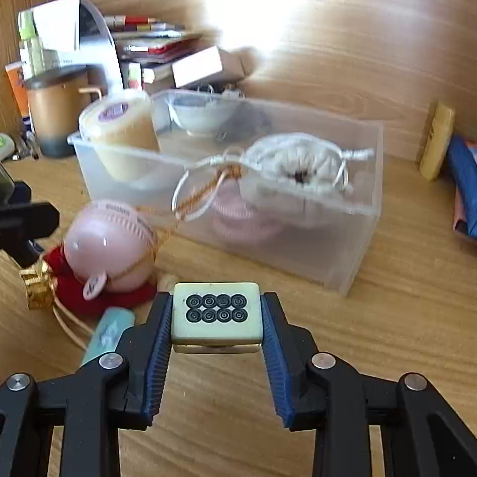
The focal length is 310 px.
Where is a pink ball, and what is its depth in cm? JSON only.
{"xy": [107, 238], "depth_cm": 17.7}
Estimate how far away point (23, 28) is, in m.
0.317
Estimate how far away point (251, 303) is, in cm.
11.5
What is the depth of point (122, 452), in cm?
12.7
